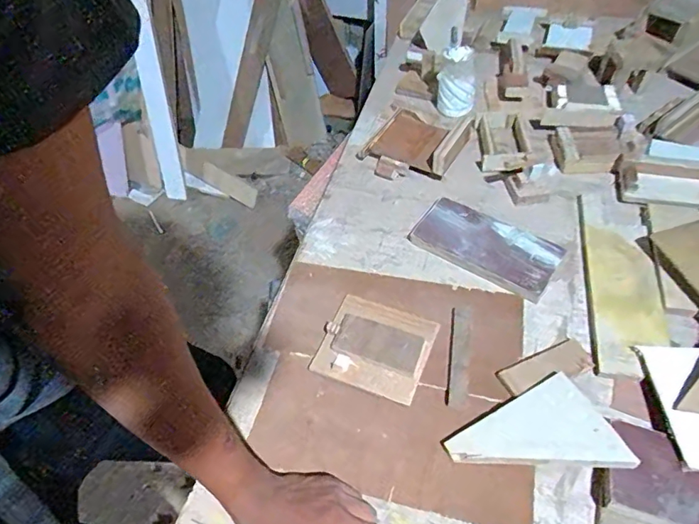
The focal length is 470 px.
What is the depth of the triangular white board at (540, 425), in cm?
47.9
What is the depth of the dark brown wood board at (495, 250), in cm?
65.9
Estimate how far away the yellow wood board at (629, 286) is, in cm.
59.8
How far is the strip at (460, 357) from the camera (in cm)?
56.3
